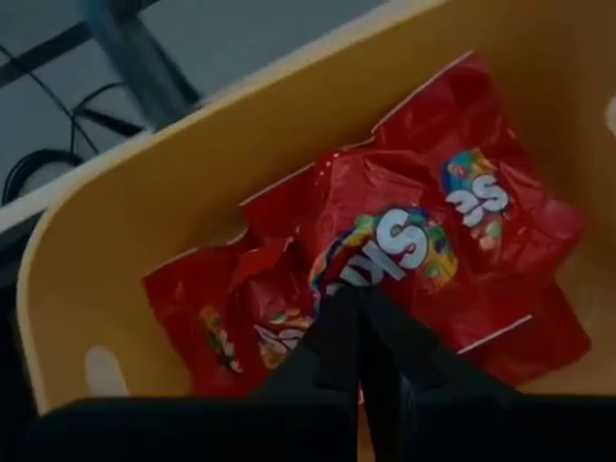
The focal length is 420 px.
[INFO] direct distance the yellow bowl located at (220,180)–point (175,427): 0.087 metres
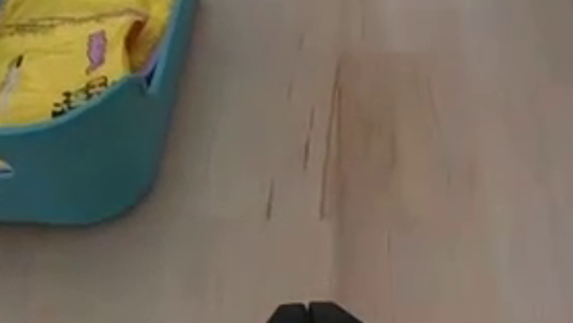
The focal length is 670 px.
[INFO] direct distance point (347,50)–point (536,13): 0.072 metres
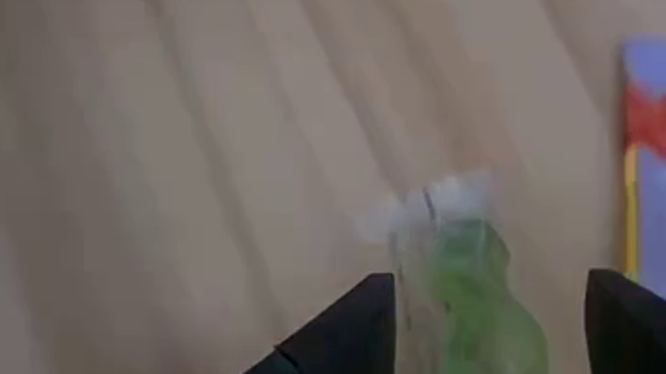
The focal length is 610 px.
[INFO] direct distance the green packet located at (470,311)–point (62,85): 0.113 metres
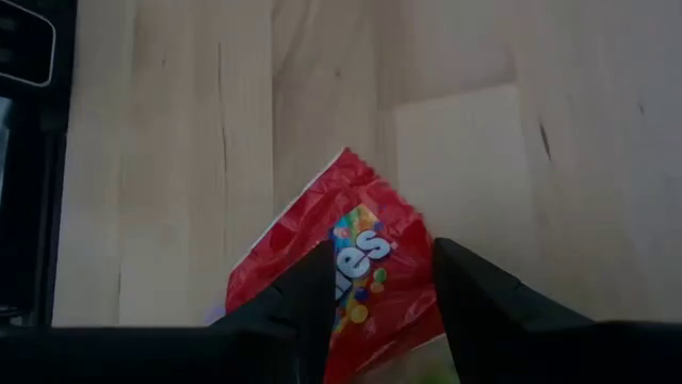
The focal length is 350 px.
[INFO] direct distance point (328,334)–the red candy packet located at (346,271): 0.023 metres
